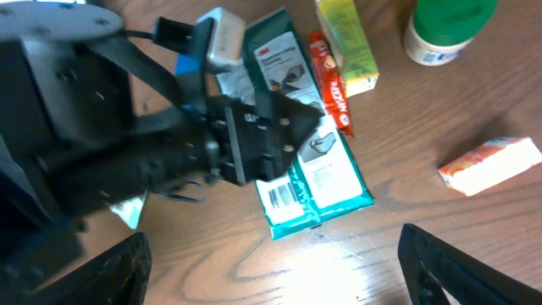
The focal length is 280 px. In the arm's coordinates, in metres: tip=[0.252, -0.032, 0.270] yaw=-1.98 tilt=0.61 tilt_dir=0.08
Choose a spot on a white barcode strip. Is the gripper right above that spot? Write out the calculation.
White barcode strip: pixel (283, 197)
Where the gripper would land: (335, 199)
Offset right in the image ≈ -0.068 m
Offset up in the image ≈ 0.001 m
Image right, in the arm's axes = (cos(yaw), sin(yaw)) = (cos(-1.98), sin(-1.98)) = (-0.398, -0.917)
Image up, in the arm's axes = (-sin(yaw), cos(yaw)) = (0.917, -0.398)
Move = offset right · image right + offset up · image up = -0.068 · (-0.398, -0.917) + 0.001 · (0.917, -0.398) = (0.028, 0.062) m
New position = tip + move = (0.252, -0.032) + (0.028, 0.062) = (0.280, 0.030) m
Distance to move = √(0.028² + 0.062²) = 0.068 m
Lined up (within 0.02 m)? 0.068 ≥ 0.02, so no
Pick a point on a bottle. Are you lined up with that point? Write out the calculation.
Bottle: pixel (446, 21)
Where the gripper would land: (335, 199)
Offset right in the image ≈ 0.111 m
Offset up in the image ≈ 0.171 m
Image right, in the arm's axes = (cos(yaw), sin(yaw)) = (cos(-1.98), sin(-1.98)) = (-0.398, -0.917)
Image up, in the arm's axes = (-sin(yaw), cos(yaw)) = (0.917, -0.398)
Move = offset right · image right + offset up · image up = 0.111 · (-0.398, -0.917) + 0.171 · (0.917, -0.398) = (0.113, -0.170) m
New position = tip + move = (0.252, -0.032) + (0.113, -0.170) = (0.365, -0.202) m
Distance to move = √(0.113² + (-0.170)²) = 0.204 m
Lined up (within 0.02 m)? 0.204 ≥ 0.02, so no
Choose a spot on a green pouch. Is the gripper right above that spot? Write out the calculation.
Green pouch: pixel (318, 191)
Where the gripper would land: (335, 199)
Offset right in the image ≈ -0.021 m
Offset up in the image ≈ 0.010 m
Image right, in the arm's axes = (cos(yaw), sin(yaw)) = (cos(-1.98), sin(-1.98)) = (-0.398, -0.917)
Image up, in the arm's axes = (-sin(yaw), cos(yaw)) = (0.917, -0.398)
Move = offset right · image right + offset up · image up = -0.021 · (-0.398, -0.917) + 0.010 · (0.917, -0.398) = (0.018, 0.015) m
New position = tip + move = (0.252, -0.032) + (0.018, 0.015) = (0.270, -0.017) m
Distance to move = √(0.018² + 0.015²) = 0.023 m
Lined up (within 0.02 m)? 0.023 ≥ 0.02, so no
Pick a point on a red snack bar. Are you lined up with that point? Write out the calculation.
Red snack bar: pixel (324, 66)
Where the gripper would land: (335, 199)
Offset right in the image ≈ -0.009 m
Offset up in the image ≈ 0.172 m
Image right, in the arm's axes = (cos(yaw), sin(yaw)) = (cos(-1.98), sin(-1.98)) = (-0.398, -0.917)
Image up, in the arm's axes = (-sin(yaw), cos(yaw)) = (0.917, -0.398)
Move = offset right · image right + offset up · image up = -0.009 · (-0.398, -0.917) + 0.172 · (0.917, -0.398) = (0.161, -0.060) m
New position = tip + move = (0.252, -0.032) + (0.161, -0.060) = (0.413, -0.092) m
Distance to move = √(0.161² + (-0.060)²) = 0.172 m
Lined up (within 0.02 m)? 0.172 ≥ 0.02, so no
